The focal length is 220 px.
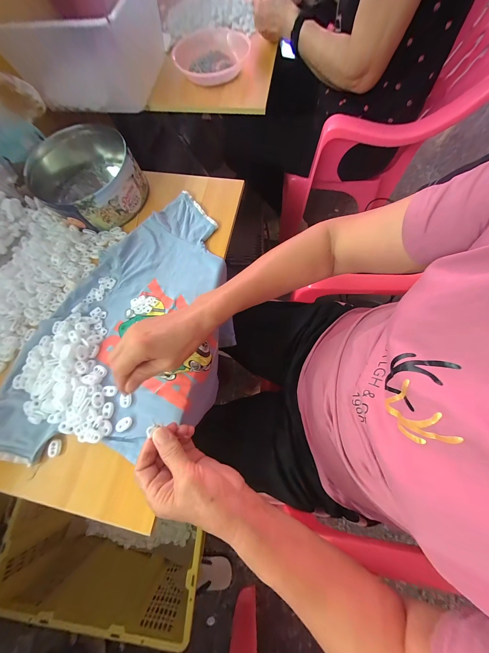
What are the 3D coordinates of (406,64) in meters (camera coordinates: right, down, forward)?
(0.343, -0.552, 0.464)

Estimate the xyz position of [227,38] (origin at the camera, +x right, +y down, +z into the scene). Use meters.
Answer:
(-0.044, -0.736, 0.561)

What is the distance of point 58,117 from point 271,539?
969mm

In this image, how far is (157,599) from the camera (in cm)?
53.1

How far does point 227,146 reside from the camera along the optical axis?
70.6 centimetres

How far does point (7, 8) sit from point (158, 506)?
1.279m

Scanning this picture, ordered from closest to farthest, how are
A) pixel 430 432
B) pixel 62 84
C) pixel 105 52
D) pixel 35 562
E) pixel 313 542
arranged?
pixel 430 432
pixel 313 542
pixel 105 52
pixel 62 84
pixel 35 562

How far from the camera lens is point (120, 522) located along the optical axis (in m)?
0.282

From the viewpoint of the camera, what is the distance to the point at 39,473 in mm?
304

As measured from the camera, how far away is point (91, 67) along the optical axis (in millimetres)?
464

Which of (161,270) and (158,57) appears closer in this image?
(161,270)

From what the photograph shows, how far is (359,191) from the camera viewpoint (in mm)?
749

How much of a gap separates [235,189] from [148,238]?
210 millimetres

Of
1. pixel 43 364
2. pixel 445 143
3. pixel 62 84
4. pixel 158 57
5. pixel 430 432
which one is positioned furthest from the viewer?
pixel 445 143

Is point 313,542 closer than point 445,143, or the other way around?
point 313,542

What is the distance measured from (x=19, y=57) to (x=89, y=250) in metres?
0.457

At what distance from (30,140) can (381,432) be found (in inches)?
30.82

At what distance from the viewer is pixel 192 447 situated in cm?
28.7

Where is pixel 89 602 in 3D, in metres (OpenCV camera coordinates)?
(-0.360, 0.640, 0.509)

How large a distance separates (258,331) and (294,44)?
715 mm

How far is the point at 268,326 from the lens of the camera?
1.627 ft

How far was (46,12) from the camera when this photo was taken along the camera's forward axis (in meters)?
0.609

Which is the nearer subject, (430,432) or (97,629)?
(430,432)
